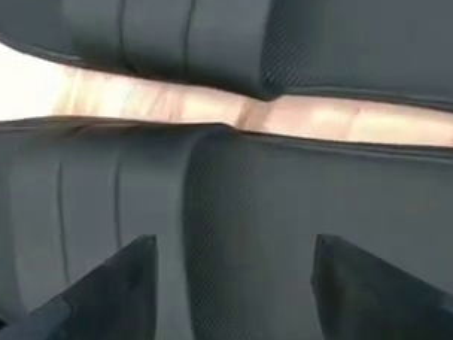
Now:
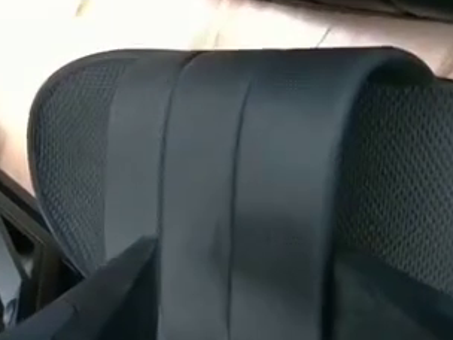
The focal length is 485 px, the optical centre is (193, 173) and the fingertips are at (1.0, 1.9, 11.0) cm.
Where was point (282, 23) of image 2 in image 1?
[126, 89]
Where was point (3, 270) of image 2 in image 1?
out of view
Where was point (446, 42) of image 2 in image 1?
[239, 100]
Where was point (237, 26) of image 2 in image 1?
[92, 92]
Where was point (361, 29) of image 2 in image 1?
[181, 93]
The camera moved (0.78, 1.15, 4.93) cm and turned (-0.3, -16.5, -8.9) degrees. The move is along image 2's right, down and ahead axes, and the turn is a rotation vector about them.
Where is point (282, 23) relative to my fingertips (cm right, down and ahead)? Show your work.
Same point in image 1: (126, 89)
Lens distortion: small
Without the rotation = (126, 89) rotated by (0.3, 16.5, 8.9) degrees = (280, 87)
Parallax in y = 87 - 23 = 64 px
Pixels from centre = 87 - 173 = -86 px
Depth = (focal length · move down - pixels from centre · move ahead) / parallax = (485 · 1.15 - (-86) · 4.93) / 64 = (557.75 - (-423.98)) / 64 = 981.73 / 64 = 15.3 cm
Right of the camera = (x - centre x) · depth / focal length = (282 - 193) · 15.3 / 485 = 2.8 cm
Down from the camera = (y - centre y) · depth / focal length = (23 - 173) · 15.3 / 485 = -4.7 cm
From the fingertips = (right, down, depth) - fingertips = (2.8, -4.7, 15.3) - (1.0, 1.9, 11.0) = (1.8, -6.6, 4.3) cm
Would the fingertips close on that exact spot? no
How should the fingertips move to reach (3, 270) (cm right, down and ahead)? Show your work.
Same point in image 1: out of view, so can't triangulate
Estimated depth ≈ 19.7 cm
Right of the camera = (x - centre x) · depth / focal length = (3 - 193) · 19.7 / 485 = -7.7 cm
Down from the camera = (y - centre y) · depth / focal length = (270 - 173) · 19.7 / 485 = 3.9 cm
From the fingertips = (right, down, depth) - fingertips = (-7.7, 3.9, 19.7) - (1.0, 1.9, 11.0) = (-8.7, 2.0, 8.7) cm
Would the fingertips close on that exact spot? no
